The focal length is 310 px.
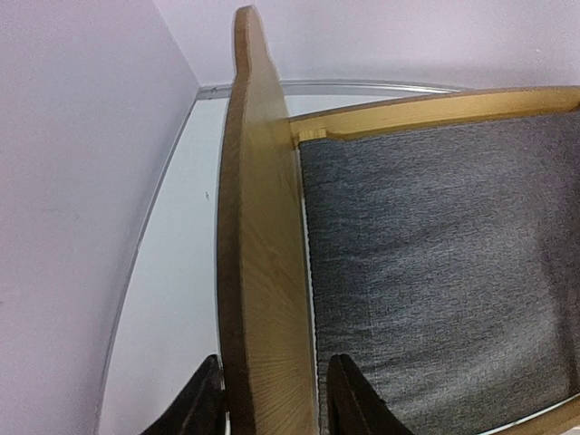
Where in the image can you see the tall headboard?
(258,227)

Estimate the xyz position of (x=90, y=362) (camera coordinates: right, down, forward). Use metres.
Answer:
(-0.272, 0.214, 0.344)

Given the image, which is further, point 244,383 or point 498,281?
point 498,281

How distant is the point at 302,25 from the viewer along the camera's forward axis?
41.7 centimetres

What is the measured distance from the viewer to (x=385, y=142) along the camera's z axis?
32.9 cm

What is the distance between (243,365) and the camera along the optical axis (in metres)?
0.074

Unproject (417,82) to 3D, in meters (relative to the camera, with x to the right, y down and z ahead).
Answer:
(0.232, -0.223, 0.460)

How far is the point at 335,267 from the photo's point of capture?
0.278m

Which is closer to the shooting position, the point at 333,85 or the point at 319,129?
the point at 319,129

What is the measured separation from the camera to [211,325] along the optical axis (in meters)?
0.356

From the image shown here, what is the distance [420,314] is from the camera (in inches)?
9.49

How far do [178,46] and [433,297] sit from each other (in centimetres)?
55.6

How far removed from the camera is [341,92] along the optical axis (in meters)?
0.473

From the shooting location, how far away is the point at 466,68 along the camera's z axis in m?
0.404

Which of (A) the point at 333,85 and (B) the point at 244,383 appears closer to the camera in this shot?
(B) the point at 244,383

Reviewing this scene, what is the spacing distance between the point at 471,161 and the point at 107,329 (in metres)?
0.527

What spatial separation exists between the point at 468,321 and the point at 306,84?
1.437 feet

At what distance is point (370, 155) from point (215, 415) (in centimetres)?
30.5
